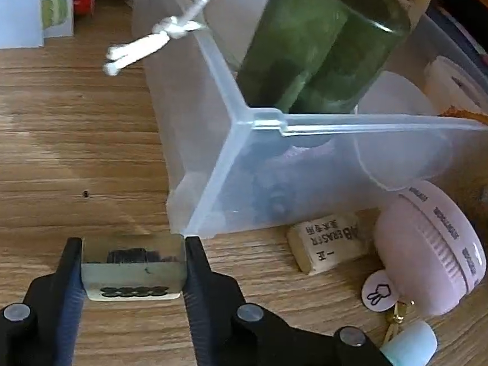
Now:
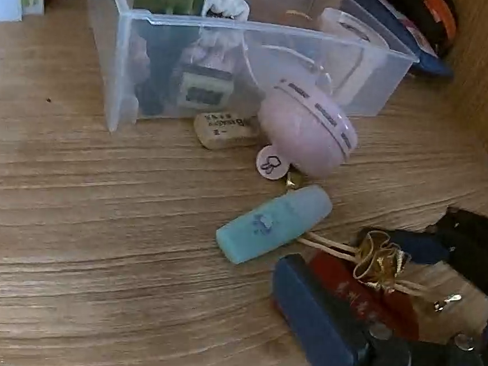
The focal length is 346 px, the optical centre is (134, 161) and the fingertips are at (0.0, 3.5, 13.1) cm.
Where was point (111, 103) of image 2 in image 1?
[182, 208]
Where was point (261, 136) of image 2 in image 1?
[372, 255]
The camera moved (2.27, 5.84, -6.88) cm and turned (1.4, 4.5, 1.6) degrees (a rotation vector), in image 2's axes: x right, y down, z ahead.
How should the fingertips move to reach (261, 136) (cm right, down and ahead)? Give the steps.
Match in image 1: (372, 255)
Lens distortion: too large to triangulate
Depth ≈ 21.2 cm
Right of the camera ≈ 8.2 cm
Down from the camera ≈ -1.6 cm
Offset = (right, down, depth) - fingertips = (8.2, -1.6, 21.2) - (0.0, 3.5, 13.1) = (8.2, -5.1, 8.1) cm
Between the fingers? no
